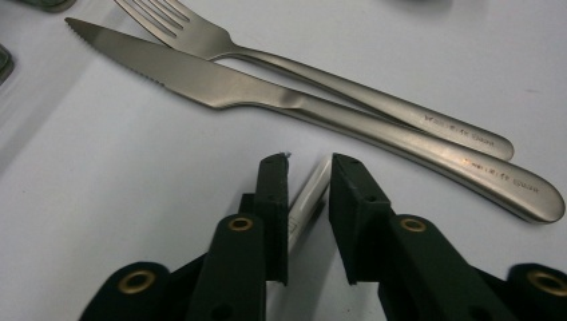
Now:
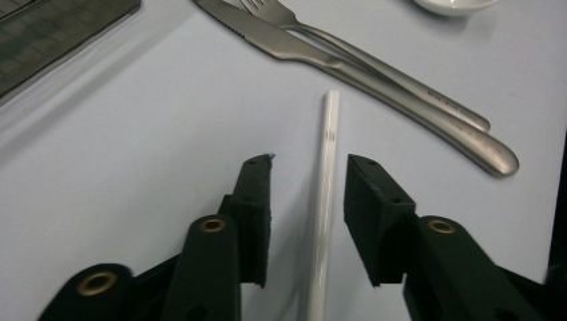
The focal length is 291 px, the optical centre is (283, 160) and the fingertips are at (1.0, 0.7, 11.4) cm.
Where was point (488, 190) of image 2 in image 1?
[526, 240]
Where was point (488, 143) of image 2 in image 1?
[519, 179]
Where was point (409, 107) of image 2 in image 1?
[406, 146]
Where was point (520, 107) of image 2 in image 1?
[544, 108]
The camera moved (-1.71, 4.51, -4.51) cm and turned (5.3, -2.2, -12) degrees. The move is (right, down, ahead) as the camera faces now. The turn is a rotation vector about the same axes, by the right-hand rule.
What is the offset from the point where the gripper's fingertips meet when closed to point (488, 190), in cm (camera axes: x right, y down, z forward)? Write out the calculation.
Same point in image 1: (526, 240)
Lens distortion: small
With the camera's turn undone = (526, 240) rotated by (-5.3, 2.2, 12) degrees = (529, 327)
Shift in y = 327 - 190 = 137 px
Pixels from centre = 327 - 160 = 167 px
Depth = (focal length * move down - pixels from centre * move ahead) / shift = (291 * 4.51 - 167 * (-4.51)) / 137 = (1312.41 - (-753.17)) / 137 = 2065.58 / 137 = 15.1 cm
Right of the camera = (x - centre x) * depth / focal length = (488 - 283) * 15.1 / 291 = 10.6 cm
Down from the camera = (y - centre y) * depth / focal length = (190 - 160) * 15.1 / 291 = 1.6 cm
From the fingertips = (right, down, depth) - fingertips = (10.6, 1.6, 15.1) - (1.0, 0.7, 11.4) = (9.6, 0.9, 3.7) cm
If I closed now, would that point be between the fingertips? no
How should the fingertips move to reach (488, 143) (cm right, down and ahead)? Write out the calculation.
Same point in image 1: (519, 179)
Lens distortion: small
With the camera's turn undone = (519, 179) rotated by (-5.3, 2.2, 12) degrees = (530, 260)
Shift in y = 260 - 143 = 117 px
Pixels from centre = 260 - 160 = 100 px
Depth = (focal length * move down - pixels from centre * move ahead) / shift = (291 * 4.51 - 100 * (-4.51)) / 117 = (1312.41 - (-451)) / 117 = 1763.41 / 117 = 15.1 cm
Right of the camera = (x - centre x) * depth / focal length = (488 - 283) * 15.1 / 291 = 10.6 cm
Down from the camera = (y - centre y) * depth / focal length = (143 - 160) * 15.1 / 291 = -0.9 cm
From the fingertips = (right, down, depth) - fingertips = (10.6, -0.9, 15.1) - (1.0, 0.7, 11.4) = (9.6, -1.6, 3.7) cm
If I closed now, would that point be between the fingertips? no
